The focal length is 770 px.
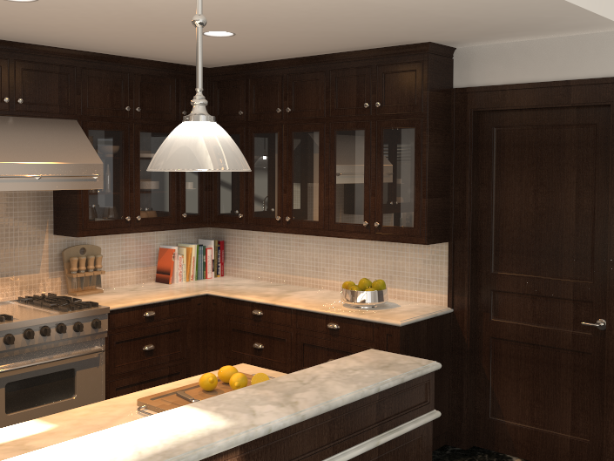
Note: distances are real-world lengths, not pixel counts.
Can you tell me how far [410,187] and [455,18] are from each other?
4.06ft

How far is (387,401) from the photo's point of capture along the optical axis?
2.71m

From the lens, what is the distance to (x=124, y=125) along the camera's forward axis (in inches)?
212

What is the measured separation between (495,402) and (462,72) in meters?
2.13

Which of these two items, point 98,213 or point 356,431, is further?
point 98,213

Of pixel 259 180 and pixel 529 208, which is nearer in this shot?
pixel 529 208

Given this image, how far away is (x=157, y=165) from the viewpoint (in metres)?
2.23

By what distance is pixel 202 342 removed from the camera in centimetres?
568

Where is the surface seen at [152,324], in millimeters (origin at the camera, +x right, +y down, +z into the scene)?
(-1064, 647, 5317)

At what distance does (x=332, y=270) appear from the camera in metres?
5.69

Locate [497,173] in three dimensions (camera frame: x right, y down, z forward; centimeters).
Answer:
(121, -36, 490)

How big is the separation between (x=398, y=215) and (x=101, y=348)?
2.08m

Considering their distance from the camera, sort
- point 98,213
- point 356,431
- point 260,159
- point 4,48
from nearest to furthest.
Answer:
point 356,431, point 4,48, point 98,213, point 260,159

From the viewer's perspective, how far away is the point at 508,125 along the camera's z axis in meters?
4.82

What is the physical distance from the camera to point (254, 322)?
5.39 m

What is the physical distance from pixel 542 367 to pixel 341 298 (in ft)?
4.28

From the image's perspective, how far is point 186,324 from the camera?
556 cm

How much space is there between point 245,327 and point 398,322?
1306 millimetres

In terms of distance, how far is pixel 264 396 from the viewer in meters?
2.46

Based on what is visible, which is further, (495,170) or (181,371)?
(181,371)

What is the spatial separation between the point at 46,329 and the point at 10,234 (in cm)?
88

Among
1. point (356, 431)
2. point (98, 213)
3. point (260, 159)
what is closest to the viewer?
point (356, 431)

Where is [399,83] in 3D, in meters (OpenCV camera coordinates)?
(0.59, -0.94, 4.88)
